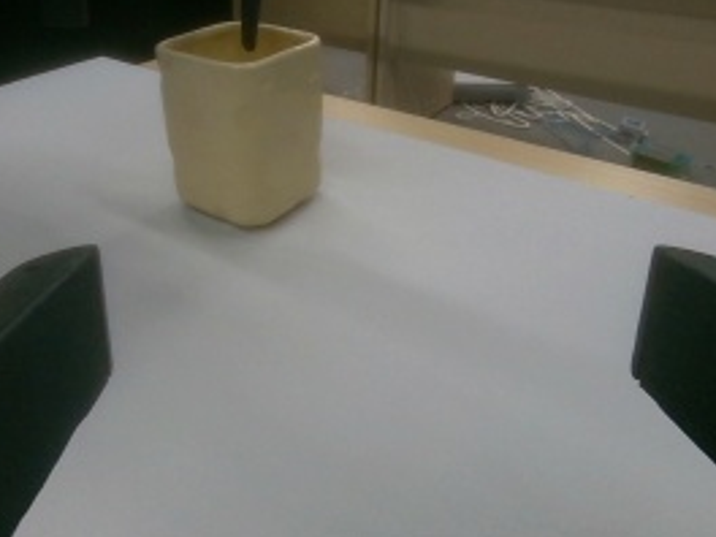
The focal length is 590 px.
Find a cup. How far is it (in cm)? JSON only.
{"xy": [240, 96], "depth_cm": 32.9}
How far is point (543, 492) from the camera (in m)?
0.224
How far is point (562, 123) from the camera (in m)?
2.269
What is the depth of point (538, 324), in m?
0.304
